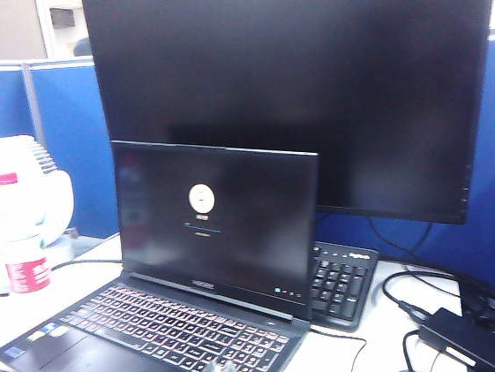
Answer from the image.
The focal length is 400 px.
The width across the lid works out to 22 cm.
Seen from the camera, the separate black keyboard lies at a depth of 61 cm.
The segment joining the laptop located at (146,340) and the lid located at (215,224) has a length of 18 cm.
